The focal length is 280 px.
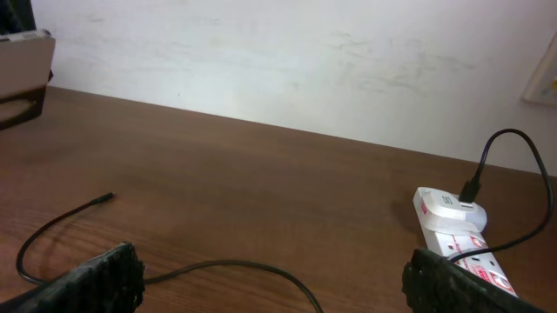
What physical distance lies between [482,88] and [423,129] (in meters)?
0.125

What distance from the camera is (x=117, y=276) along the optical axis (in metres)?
0.082

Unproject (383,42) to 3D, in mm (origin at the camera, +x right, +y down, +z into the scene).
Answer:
(201, -212, 525)

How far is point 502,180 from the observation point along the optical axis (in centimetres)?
53.2

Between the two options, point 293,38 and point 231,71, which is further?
point 231,71

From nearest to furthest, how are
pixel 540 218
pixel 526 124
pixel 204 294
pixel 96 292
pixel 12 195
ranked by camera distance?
pixel 96 292, pixel 204 294, pixel 12 195, pixel 540 218, pixel 526 124

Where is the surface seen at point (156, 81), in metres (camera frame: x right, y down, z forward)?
(-0.275, -0.171, 0.647)

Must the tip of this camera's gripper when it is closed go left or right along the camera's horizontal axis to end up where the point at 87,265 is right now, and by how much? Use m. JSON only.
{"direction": "left", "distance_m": 0.049}

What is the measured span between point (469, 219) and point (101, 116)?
664mm

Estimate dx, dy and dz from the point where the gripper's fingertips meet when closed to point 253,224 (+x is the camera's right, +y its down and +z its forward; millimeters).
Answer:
(-28, 52, 262)

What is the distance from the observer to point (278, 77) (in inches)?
23.29

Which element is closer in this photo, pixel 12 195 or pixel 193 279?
pixel 193 279

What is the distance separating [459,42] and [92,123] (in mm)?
709

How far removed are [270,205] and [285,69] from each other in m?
0.312

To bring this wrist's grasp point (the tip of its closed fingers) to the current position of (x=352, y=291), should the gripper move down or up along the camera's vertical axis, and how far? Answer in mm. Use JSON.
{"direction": "down", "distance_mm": 104}

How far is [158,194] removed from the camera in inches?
15.28

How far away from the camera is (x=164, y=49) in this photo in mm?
609

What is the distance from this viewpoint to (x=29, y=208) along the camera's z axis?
0.339m

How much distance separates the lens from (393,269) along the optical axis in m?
0.317

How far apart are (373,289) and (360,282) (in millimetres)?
14

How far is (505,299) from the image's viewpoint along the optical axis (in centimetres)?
6.1

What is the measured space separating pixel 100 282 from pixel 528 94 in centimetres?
68.9

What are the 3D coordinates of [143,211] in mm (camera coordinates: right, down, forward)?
(-168, 71, 355)

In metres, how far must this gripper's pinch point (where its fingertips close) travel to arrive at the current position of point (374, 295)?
0.240

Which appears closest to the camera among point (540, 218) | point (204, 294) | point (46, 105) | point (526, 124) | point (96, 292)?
point (96, 292)

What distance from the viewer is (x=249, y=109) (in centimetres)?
63.6

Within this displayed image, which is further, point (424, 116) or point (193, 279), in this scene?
point (424, 116)
